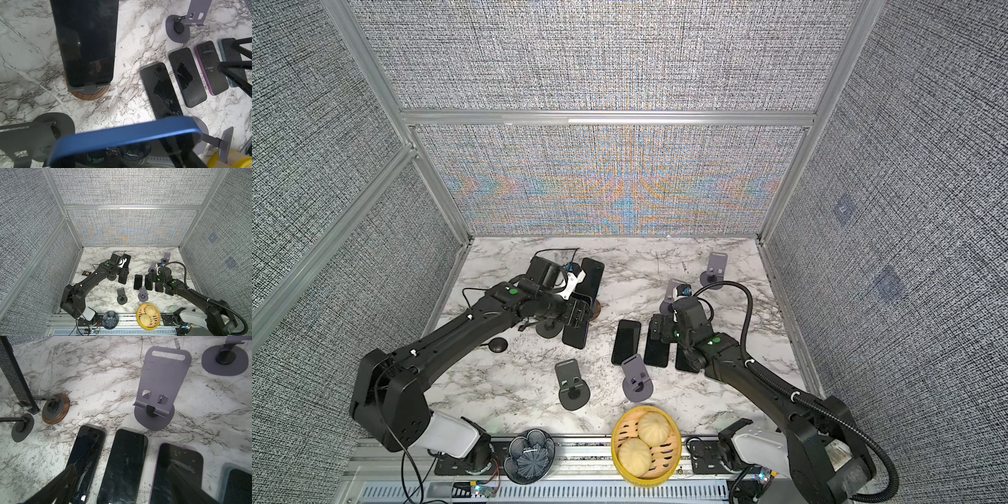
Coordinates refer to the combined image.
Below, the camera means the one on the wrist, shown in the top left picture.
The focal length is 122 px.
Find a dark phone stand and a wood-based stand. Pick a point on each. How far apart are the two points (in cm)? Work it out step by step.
Dark phone stand: pixel (21, 140), depth: about 12.7 cm
Wood-based stand: pixel (90, 95), depth: about 25.0 cm
Gap in the image plane: about 4.3 cm
Depth gap = 25.0 - 12.7 = 12.3 cm
Total distance = sqrt(gap in the image plane^2 + depth gap^2) = sqrt(4.3^2 + 12.3^2) = 13.0 cm
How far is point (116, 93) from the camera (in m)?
0.27
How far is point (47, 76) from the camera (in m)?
0.24
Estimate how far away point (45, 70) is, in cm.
24.0
